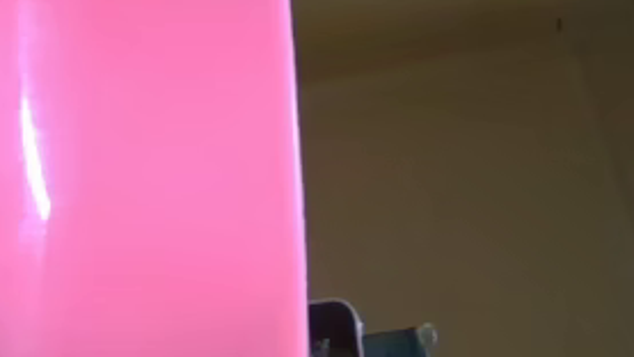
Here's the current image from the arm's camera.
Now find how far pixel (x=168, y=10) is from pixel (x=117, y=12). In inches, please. roughly 0.2 inches
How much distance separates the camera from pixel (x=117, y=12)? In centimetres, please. Somewhere near 6.6 centimetres.
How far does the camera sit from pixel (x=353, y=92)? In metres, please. Estimated at 0.927 metres.
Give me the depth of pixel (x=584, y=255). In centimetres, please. Pixel (x=584, y=255) sits about 83.1 centimetres away.
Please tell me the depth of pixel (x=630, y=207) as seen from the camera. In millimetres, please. 835 millimetres, roughly.
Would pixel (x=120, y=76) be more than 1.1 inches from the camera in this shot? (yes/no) yes
